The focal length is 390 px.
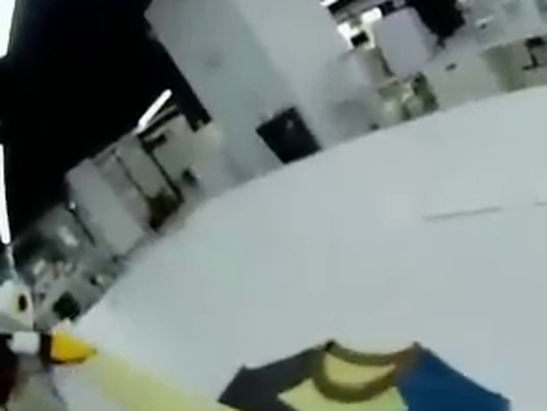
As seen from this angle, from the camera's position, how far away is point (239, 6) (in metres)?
2.843

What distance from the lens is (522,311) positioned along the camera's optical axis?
0.303 metres

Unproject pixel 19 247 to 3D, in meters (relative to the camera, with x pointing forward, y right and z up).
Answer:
(5.679, -4.363, -0.437)

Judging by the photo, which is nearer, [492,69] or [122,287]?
[122,287]

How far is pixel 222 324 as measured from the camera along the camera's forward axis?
2.211 feet

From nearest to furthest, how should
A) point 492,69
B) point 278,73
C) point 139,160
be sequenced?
point 492,69 → point 278,73 → point 139,160

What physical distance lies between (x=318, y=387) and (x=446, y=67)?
2.309 m

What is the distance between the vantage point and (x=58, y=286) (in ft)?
17.529

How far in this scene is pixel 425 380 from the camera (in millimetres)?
299

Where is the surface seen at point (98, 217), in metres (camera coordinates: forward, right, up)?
(6.690, -3.188, -0.085)

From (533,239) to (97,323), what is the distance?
4.935 ft

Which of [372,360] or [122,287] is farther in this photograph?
[122,287]

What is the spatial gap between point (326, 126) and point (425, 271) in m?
2.729

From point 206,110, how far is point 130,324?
2.939 m

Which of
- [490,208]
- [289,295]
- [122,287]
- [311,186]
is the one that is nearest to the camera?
[490,208]

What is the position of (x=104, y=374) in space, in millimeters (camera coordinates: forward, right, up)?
(330, -170, -152)

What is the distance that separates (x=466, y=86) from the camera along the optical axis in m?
2.146

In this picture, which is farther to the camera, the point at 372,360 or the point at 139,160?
the point at 139,160

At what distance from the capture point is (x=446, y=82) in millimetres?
2216

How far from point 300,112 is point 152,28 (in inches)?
72.42

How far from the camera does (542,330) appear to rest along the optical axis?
0.269 m

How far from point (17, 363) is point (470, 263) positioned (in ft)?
1.768

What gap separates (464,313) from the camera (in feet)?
1.151
